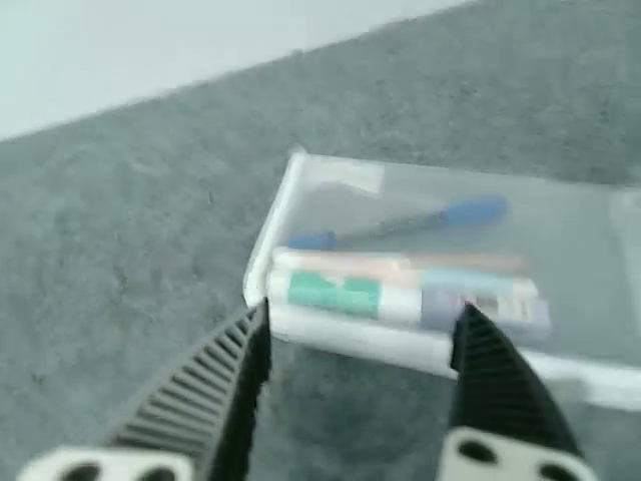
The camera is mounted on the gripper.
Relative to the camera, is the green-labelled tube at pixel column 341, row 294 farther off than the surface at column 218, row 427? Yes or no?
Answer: yes
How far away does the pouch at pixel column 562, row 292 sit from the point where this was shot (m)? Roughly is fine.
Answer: The depth is 0.22 metres.
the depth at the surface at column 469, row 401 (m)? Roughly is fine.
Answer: Estimated at 0.09 metres.
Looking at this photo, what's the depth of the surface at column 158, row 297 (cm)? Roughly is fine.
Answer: Roughly 25 centimetres from the viewpoint.
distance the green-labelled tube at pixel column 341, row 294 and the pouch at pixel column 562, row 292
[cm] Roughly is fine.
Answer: Looks like 11 centimetres.
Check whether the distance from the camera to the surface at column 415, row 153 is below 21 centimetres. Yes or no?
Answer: no
